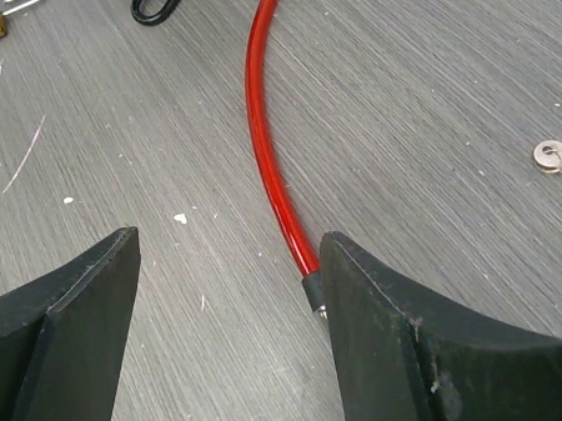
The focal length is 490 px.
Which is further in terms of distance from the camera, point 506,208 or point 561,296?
point 506,208

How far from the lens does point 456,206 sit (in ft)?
1.027

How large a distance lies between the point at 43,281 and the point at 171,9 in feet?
1.273

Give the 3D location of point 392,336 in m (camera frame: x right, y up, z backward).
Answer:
(0.019, -0.021, -0.087)

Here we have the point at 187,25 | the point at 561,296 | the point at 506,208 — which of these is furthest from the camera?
the point at 187,25

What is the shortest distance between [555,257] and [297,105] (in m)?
0.190

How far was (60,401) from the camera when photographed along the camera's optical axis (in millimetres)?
84

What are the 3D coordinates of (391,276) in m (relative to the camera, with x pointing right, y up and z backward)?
(0.023, -0.014, -0.108)

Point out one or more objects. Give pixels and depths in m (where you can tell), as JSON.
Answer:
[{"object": "key", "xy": [560, 161], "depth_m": 0.305}, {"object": "red cable", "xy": [259, 128]}]

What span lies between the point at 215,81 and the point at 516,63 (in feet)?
0.711

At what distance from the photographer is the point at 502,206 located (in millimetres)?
307

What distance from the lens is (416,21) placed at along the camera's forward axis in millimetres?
362

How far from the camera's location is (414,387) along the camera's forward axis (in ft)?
0.254

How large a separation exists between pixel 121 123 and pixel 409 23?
24.1 cm

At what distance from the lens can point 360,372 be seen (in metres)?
0.108

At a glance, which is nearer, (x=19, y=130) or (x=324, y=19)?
(x=324, y=19)

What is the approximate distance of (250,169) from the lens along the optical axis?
0.357 meters

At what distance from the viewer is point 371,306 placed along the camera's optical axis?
0.099 metres
